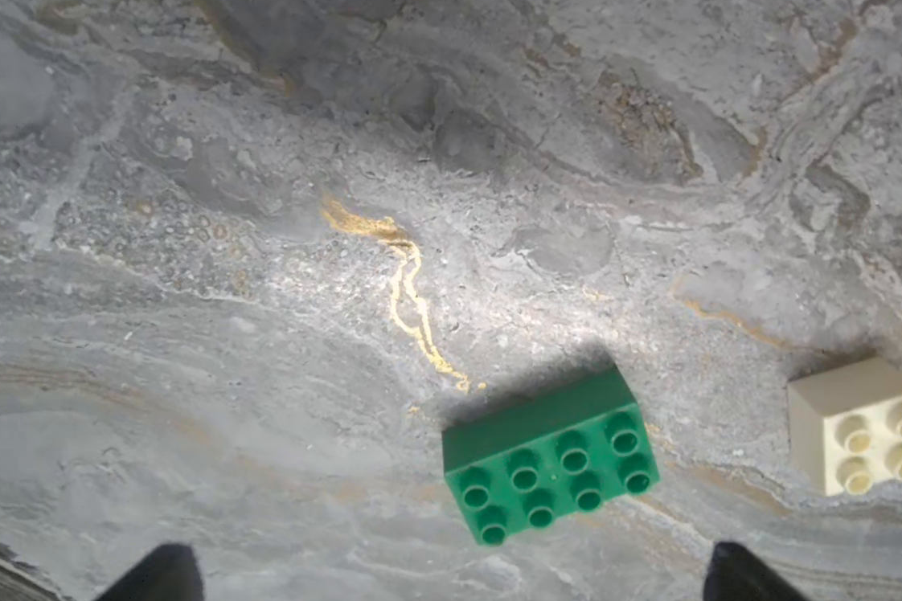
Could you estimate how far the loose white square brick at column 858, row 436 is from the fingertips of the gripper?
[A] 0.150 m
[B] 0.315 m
[A] 0.150 m
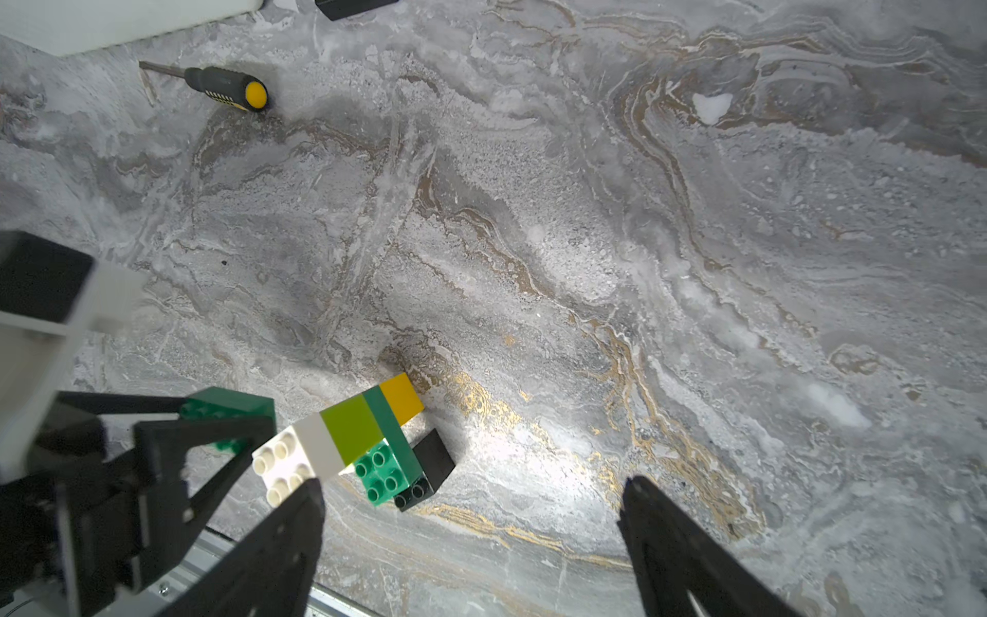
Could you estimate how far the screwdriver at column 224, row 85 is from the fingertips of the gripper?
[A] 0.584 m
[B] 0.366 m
[B] 0.366 m
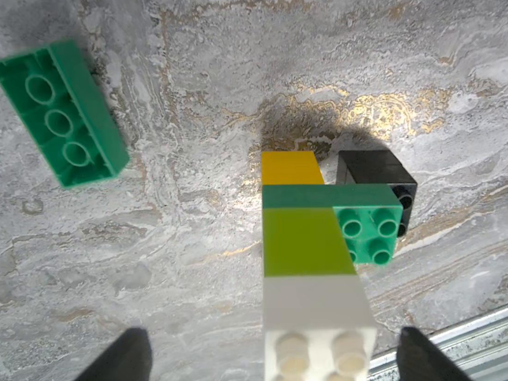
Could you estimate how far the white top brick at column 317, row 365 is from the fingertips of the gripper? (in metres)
0.014 m
